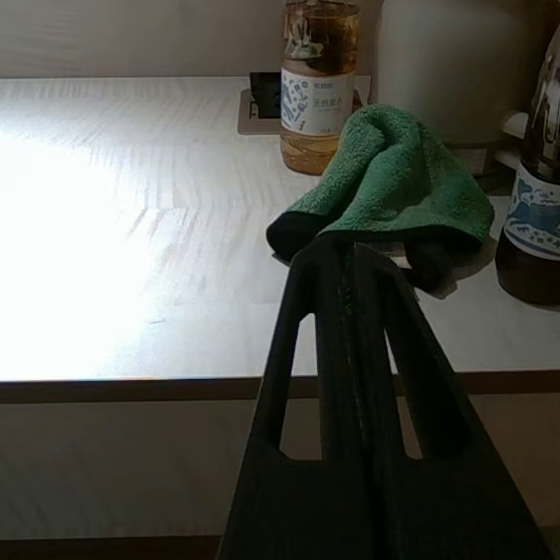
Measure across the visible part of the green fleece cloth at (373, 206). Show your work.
Actual size ≈ 10.9 cm
Endpoints: (326, 171), (452, 265)
Apparent size = √((452 − 326)² + (265 − 171)²) = 157 px
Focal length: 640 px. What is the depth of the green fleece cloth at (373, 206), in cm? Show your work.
Distance = focal length × actual size ÷ apparent size = 640 × 10.9 ÷ 157 = 44.4 cm
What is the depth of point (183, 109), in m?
0.692
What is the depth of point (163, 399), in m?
0.382
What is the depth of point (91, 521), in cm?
44.9
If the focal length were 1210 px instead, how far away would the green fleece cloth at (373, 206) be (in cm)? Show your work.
Distance = focal length × actual size ÷ apparent size = 1210 × 10.9 ÷ 157 = 84.0 cm
